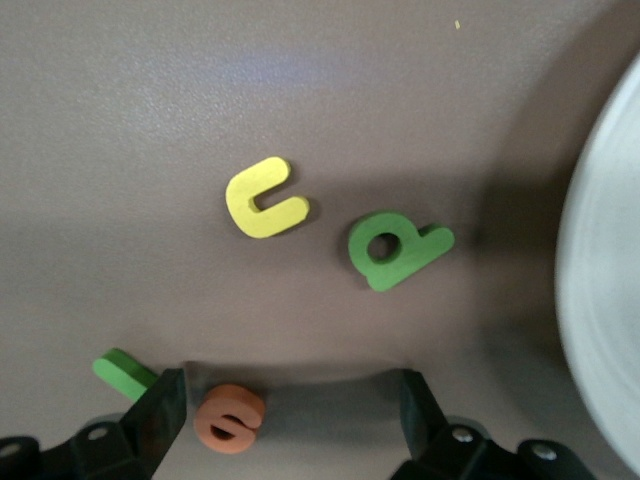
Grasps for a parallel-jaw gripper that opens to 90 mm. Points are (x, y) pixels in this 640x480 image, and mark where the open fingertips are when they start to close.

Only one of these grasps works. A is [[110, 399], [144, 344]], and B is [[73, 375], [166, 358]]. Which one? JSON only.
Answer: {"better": "A", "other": "slips"}

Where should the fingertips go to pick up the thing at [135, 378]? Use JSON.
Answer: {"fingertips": [[104, 397], [143, 342]]}

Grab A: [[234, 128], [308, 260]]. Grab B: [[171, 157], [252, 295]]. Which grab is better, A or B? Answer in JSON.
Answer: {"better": "A", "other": "misses"}

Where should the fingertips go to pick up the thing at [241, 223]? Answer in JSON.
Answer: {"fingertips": [[209, 228], [328, 167]]}

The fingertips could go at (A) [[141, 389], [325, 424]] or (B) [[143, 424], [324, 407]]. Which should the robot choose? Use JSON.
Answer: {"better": "B", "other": "blocked"}

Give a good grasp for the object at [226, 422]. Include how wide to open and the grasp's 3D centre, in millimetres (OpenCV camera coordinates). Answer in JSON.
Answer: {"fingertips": [[174, 392], [284, 440]], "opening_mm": 47, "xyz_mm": [-36, 68, 150]}

